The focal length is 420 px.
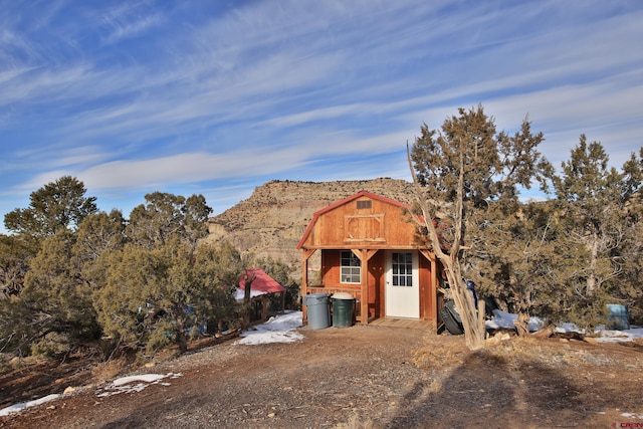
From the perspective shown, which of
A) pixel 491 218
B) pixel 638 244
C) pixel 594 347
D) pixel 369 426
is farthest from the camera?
pixel 638 244

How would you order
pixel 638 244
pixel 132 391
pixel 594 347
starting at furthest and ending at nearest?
1. pixel 638 244
2. pixel 594 347
3. pixel 132 391

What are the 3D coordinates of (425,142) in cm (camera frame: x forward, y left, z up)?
(1210, -301, 209)

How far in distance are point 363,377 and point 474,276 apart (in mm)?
3894

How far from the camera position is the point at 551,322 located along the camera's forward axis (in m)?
10.1

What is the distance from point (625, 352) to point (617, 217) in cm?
775

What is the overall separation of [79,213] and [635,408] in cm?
3003

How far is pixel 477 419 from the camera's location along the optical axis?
16.1ft

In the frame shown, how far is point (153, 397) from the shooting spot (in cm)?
673

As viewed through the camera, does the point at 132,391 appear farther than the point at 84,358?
No

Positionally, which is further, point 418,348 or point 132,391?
point 418,348

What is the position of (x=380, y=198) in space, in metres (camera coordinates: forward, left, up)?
(12.98, -1.82, 0.50)

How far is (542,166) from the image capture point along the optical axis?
11.5m

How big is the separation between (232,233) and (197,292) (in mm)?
47574

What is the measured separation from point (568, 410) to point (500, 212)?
6.30 meters

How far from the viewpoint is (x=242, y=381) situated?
7.39 meters

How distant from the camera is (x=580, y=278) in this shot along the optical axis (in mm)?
11352

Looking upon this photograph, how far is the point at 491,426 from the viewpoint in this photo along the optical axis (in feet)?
15.3

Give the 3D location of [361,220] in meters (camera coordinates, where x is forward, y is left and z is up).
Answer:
(13.28, -1.26, -0.19)

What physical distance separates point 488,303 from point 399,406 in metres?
10.8

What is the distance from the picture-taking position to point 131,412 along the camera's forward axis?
604cm

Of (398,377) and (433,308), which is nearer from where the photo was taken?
(398,377)

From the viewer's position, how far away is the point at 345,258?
48.6 ft
